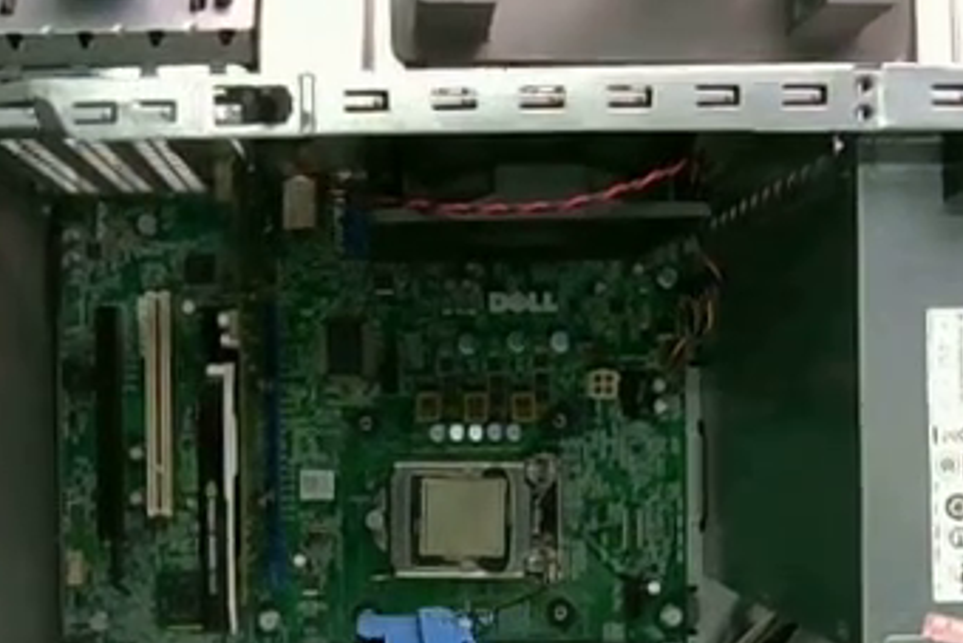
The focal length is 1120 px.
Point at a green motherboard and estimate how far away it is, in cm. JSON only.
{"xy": [324, 431], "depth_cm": 43.7}
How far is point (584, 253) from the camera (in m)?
0.368
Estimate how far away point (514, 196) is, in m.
0.292
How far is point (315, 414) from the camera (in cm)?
43.7
